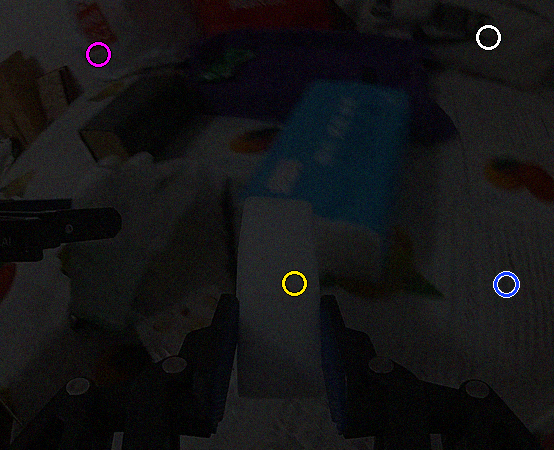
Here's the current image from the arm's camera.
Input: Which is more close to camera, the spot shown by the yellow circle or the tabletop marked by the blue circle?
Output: I'd say the spot shown by the yellow circle.
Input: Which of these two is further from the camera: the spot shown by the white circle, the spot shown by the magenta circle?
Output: The more distant is the spot shown by the magenta circle.
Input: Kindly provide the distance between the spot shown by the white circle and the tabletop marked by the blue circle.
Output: Just about 34.3 cm.
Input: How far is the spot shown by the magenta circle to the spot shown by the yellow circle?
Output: Around 60.9 cm.
